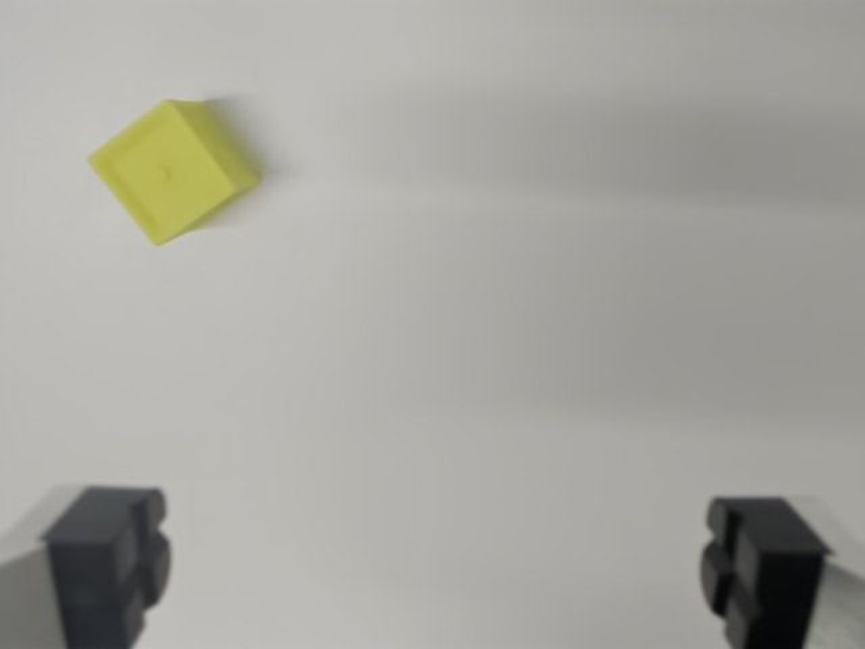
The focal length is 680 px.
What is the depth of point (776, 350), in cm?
42.8
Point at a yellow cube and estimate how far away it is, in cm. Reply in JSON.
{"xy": [169, 169], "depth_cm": 35.3}
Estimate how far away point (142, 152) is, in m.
0.35
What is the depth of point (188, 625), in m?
0.48
